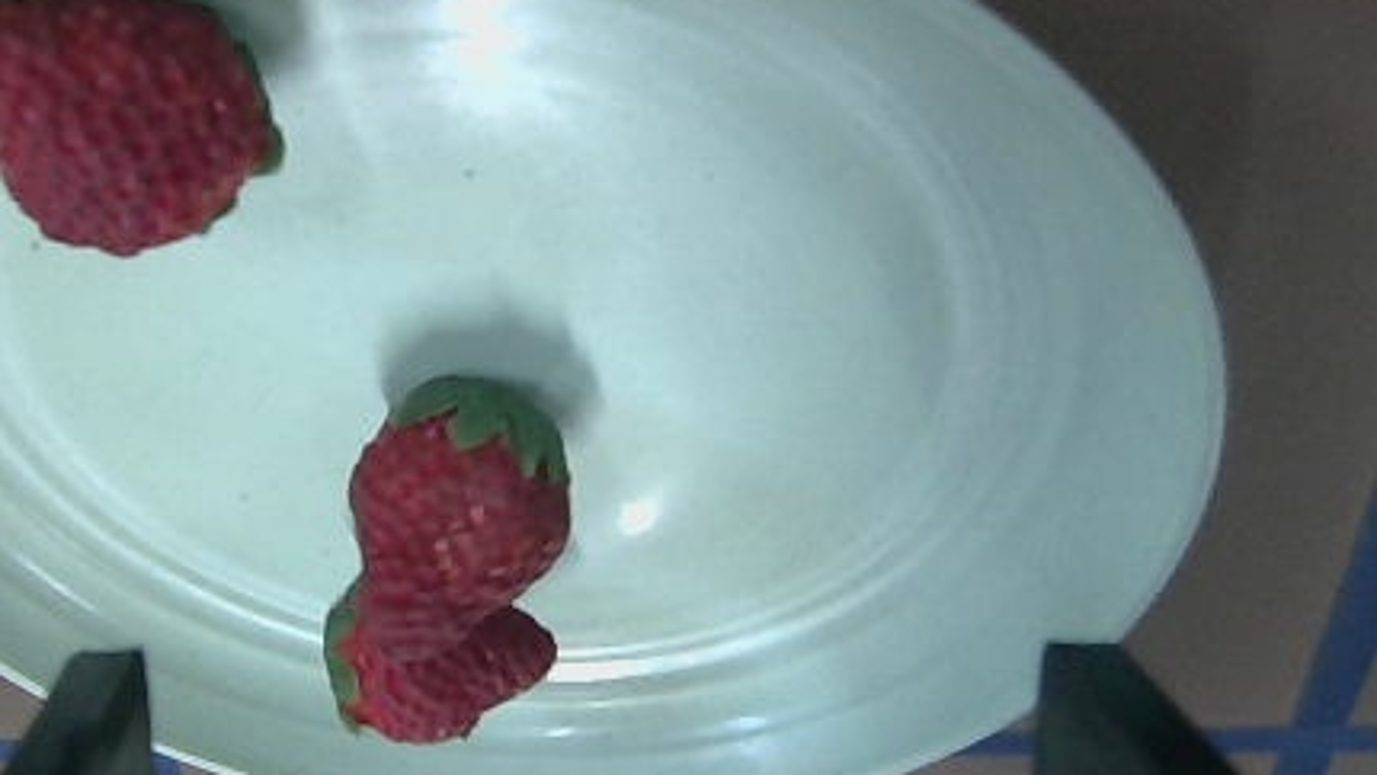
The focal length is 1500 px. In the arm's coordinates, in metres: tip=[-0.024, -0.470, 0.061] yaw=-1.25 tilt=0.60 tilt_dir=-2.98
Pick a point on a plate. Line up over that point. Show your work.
Plate: pixel (654, 152)
Going straight down, the gripper lands at: (619, 275)
Offset right in the image ≈ 0.004 m
Offset up in the image ≈ 0.023 m
Image right, in the arm's axes = (cos(yaw), sin(yaw)) = (cos(-1.25), sin(-1.25)) = (0.315, -0.949)
Image up, in the arm's axes = (-sin(yaw), cos(yaw)) = (0.949, 0.315)
Move = offset right · image right + offset up · image up = 0.004 · (0.315, -0.949) + 0.023 · (0.949, 0.315) = (0.023, 0.003) m
Target = tip + move = (-0.024, -0.470) + (0.023, 0.003) = (-0.001, -0.467) m
Length of the move = √(0.023² + 0.003²) = 0.023 m
Already lined up (within 0.02 m)? 0.023 ≥ 0.02, so no
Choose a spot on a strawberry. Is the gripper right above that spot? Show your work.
Strawberry: pixel (120, 104)
Going straight down, the gripper lands at: (619, 275)
Offset right in the image ≈ -0.053 m
Offset up in the image ≈ 0.045 m
Image right, in the arm's axes = (cos(yaw), sin(yaw)) = (cos(-1.25), sin(-1.25)) = (0.315, -0.949)
Image up, in the arm's axes = (-sin(yaw), cos(yaw)) = (0.949, 0.315)
Move = offset right · image right + offset up · image up = -0.053 · (0.315, -0.949) + 0.045 · (0.949, 0.315) = (0.026, 0.064) m
Target = tip + move = (-0.024, -0.470) + (0.026, 0.064) = (0.002, -0.406) m
Length of the move = √(0.026² + 0.064²) = 0.069 m
Lined up (within 0.02 m)? 0.069 ≥ 0.02, so no
